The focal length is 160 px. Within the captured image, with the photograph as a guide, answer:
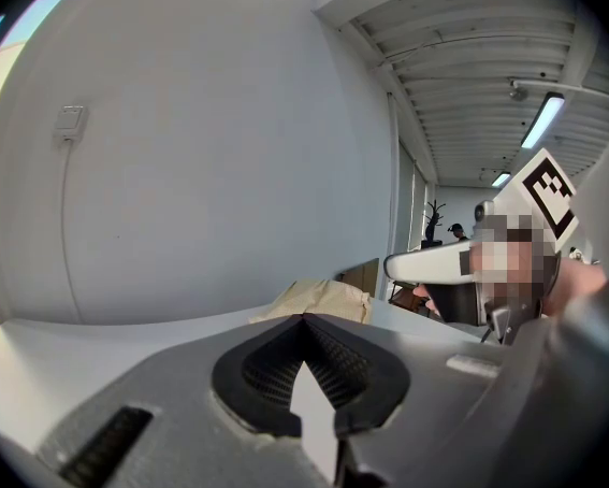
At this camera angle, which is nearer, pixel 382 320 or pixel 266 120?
pixel 382 320

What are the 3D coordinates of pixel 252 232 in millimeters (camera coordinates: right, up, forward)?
(-173, 38, 527)

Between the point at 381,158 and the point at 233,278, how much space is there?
1.359m

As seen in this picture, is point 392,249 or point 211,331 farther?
point 392,249

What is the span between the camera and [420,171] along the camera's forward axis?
9.936 ft

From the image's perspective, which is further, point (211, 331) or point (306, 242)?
point (306, 242)

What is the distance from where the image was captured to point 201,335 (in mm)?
294

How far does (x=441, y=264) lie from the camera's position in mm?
103

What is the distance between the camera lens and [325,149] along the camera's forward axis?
70.9 centimetres

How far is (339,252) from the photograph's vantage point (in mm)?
905

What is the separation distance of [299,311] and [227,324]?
181 mm

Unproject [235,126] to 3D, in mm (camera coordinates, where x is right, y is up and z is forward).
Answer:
(-215, 372, 417)

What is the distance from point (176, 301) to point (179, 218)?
240 millimetres

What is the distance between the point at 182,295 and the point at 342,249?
782 mm

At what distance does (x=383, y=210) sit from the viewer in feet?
4.257

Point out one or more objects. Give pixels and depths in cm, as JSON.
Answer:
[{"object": "plain wall", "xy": [218, 157], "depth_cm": 40.7}]

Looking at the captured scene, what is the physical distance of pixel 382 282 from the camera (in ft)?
5.011

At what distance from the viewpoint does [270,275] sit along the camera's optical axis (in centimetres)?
60.3
